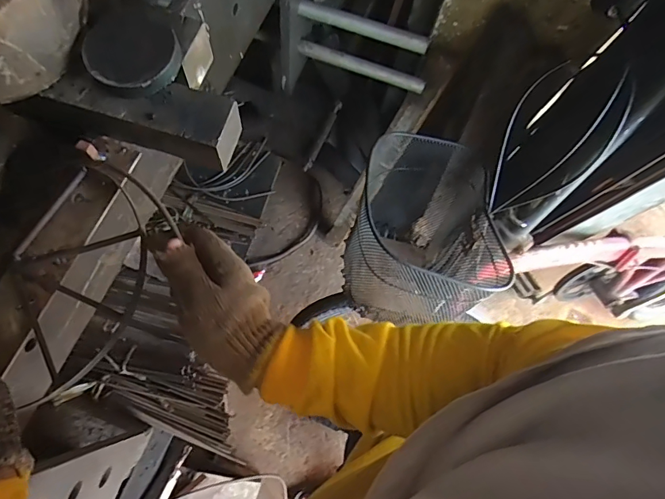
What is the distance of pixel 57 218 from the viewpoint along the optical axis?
37.0cm

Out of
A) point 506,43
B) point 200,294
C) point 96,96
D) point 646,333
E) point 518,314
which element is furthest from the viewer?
point 518,314

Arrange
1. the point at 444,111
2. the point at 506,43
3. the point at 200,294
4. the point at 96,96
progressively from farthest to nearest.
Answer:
the point at 444,111 → the point at 506,43 → the point at 96,96 → the point at 200,294

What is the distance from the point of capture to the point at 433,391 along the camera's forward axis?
1.081 feet

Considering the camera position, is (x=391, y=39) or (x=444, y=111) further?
(x=444, y=111)

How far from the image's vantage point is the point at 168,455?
95.9 cm

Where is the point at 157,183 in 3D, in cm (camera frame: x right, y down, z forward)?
(-22.8, -8.6, 55.2)

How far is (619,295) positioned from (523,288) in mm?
231

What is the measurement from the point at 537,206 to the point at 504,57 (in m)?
0.318

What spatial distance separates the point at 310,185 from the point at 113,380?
796 mm

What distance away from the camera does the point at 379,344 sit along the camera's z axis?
342mm

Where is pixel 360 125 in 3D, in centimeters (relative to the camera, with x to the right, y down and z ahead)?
(7.4, -34.1, 122.3)

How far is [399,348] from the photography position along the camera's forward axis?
0.342m

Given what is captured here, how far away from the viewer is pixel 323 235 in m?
1.390

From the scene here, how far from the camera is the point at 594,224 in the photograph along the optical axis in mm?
867

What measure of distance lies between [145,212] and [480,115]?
0.709m

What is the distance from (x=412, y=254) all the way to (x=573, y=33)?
494mm

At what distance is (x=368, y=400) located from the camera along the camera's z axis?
0.335 m

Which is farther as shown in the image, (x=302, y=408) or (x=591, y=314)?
(x=591, y=314)

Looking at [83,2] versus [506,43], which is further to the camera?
[506,43]

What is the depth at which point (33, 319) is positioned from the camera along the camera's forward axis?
0.344 m

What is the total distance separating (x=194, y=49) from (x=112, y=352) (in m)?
0.657

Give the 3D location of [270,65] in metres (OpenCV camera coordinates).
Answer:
(-0.144, -0.420, 0.991)
